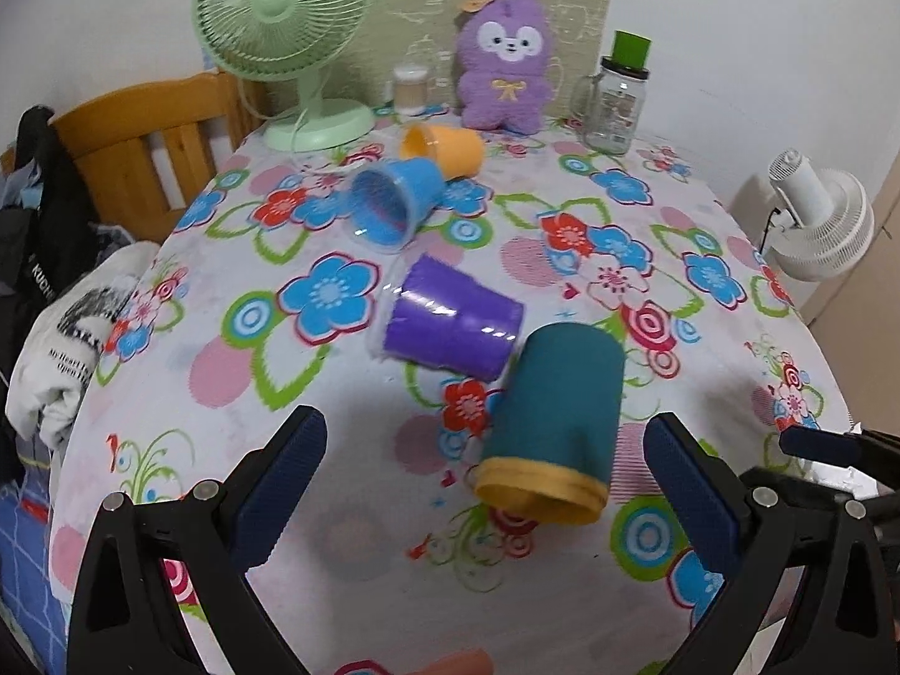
Question: Before I pick it up, is the purple cup at (449,321) wider than 0.2 meters? Answer yes or no.
Answer: No.

Question: Looking at this photo, what's the depth of the purple cup at (449,321)?
Answer: 0.212 meters.

Question: Can you tell me which is farther away, the flowered cloth or the blue cup at (386,223)?
Answer: The blue cup.

Question: Identify the one closer to the camera: the purple plush toy or the orange cup at (455,150).
Answer: The orange cup.

